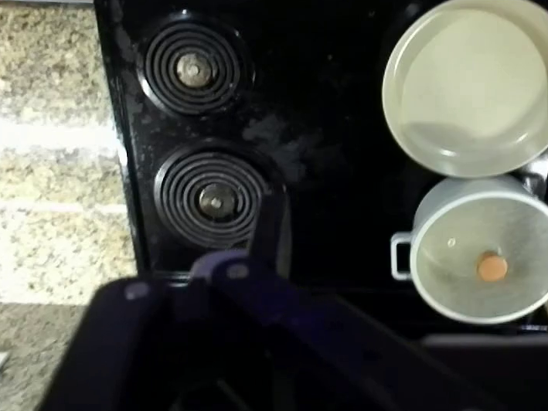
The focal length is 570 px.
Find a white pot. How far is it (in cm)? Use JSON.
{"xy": [481, 218], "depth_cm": 90.9}
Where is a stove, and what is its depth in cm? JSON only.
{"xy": [248, 32], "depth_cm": 72.0}
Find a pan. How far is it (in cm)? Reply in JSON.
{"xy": [481, 73], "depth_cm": 75.5}
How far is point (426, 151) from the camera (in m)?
0.79
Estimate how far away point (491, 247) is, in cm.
93.4
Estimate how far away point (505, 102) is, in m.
0.78
